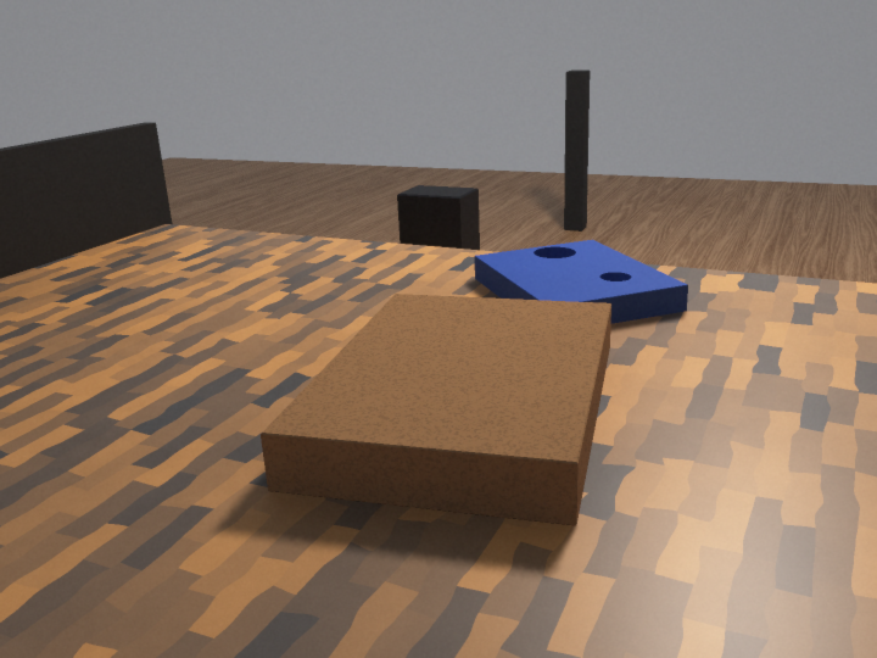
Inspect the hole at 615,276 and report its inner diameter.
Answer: 2.8 cm
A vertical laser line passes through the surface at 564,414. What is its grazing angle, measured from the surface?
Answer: 90 deg
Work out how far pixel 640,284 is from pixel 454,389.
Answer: 27.9 cm
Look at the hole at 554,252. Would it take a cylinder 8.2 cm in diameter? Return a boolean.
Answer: false
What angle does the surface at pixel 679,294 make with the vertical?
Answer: 0 deg
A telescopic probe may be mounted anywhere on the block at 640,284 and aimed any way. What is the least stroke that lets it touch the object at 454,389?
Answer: 2.3 cm
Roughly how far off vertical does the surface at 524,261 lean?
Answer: 90 deg
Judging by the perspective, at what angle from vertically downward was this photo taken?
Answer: 69 deg
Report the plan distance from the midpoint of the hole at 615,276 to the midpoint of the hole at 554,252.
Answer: 9.6 cm
